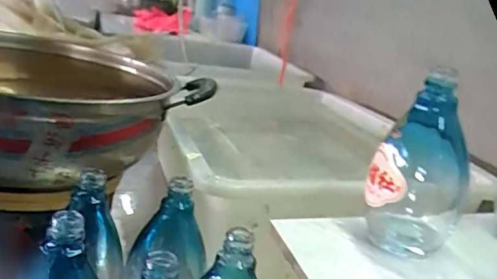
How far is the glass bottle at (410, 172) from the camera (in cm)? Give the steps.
Edge pixels: (455, 69), (389, 252)
Real size ≈ 15.4 cm
Size in pixels = sqrt((455 - 389)^2 + (252 - 69)^2) = 195 px
Focal length ≈ 490 px
Distance = focal length * real size / size in pixels = 490 * 15.4 / 195 = 38.7 cm
